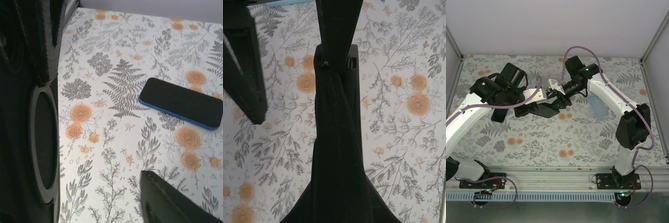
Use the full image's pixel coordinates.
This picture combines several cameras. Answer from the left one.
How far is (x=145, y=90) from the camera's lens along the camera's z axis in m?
0.409

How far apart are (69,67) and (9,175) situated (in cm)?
41.1

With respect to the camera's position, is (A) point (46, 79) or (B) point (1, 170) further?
(A) point (46, 79)

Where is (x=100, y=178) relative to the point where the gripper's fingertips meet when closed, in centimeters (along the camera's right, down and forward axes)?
(-0.8, 7.1, 22.1)

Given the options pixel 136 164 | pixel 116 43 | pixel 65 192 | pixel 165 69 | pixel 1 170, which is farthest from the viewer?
pixel 116 43

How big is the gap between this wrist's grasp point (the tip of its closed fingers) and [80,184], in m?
0.231

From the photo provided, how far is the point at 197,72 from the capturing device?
1.473ft

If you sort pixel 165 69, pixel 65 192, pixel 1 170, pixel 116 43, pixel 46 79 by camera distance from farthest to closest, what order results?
1. pixel 116 43
2. pixel 165 69
3. pixel 65 192
4. pixel 46 79
5. pixel 1 170

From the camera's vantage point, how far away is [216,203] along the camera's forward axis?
30.7cm

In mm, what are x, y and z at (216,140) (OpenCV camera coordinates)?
(177, 49, 364)

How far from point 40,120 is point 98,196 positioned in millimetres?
258

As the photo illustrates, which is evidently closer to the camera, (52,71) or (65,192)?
(52,71)

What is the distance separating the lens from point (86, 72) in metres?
0.438

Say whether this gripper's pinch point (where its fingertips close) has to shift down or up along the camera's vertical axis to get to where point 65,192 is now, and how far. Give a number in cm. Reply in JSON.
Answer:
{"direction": "down", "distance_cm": 9.0}

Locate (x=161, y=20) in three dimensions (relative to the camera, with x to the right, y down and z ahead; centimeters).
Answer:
(13.1, -24.0, 54.7)

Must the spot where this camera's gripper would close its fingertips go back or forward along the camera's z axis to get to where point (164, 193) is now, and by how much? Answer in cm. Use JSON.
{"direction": "back", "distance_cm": 2.4}

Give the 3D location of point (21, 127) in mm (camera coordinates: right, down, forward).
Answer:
(-29, 5, 62)

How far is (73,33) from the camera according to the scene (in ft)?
1.673

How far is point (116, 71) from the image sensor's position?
0.442m

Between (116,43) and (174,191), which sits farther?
(116,43)

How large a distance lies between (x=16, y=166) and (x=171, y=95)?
37.7 cm

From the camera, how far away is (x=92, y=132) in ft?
1.176

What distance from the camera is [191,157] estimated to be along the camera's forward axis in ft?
1.128

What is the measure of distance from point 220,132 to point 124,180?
7.49 inches

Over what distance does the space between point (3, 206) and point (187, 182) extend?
31.1 centimetres

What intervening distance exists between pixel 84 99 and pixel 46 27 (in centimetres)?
33.2

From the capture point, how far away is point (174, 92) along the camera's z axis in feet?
1.335
